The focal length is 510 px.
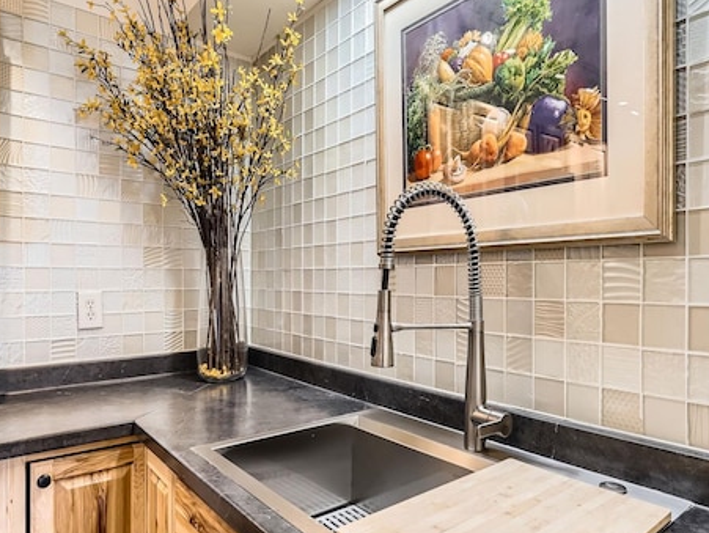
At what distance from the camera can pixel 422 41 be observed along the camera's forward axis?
122 cm

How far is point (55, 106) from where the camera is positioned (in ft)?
5.37

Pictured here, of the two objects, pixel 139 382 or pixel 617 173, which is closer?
pixel 617 173

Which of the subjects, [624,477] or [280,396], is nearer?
[624,477]

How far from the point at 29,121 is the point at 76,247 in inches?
15.1

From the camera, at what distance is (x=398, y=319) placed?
131cm

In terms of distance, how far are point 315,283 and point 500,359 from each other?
2.42 ft

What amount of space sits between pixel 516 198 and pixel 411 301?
1.28 ft

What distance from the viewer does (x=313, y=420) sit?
3.96ft

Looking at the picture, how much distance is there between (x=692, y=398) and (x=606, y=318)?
18 centimetres

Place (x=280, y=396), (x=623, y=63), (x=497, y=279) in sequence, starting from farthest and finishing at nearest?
(x=280, y=396), (x=497, y=279), (x=623, y=63)

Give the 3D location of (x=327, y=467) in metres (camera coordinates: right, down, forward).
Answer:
(-0.06, 0.47, 1.18)

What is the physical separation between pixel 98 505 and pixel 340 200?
0.97m

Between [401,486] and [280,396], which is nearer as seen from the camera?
[401,486]

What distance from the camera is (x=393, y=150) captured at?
4.24 ft

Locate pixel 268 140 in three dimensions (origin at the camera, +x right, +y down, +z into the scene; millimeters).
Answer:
(-283, -415, 1755)

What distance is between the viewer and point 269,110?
5.10 ft

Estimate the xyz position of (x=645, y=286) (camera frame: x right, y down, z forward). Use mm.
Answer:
(469, 34, 800)

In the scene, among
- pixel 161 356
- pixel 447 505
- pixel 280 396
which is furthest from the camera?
pixel 161 356

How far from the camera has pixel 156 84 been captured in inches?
58.0

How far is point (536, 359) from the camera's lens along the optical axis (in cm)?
96

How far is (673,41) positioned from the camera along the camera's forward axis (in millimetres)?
771

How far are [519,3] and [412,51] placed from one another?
308 mm
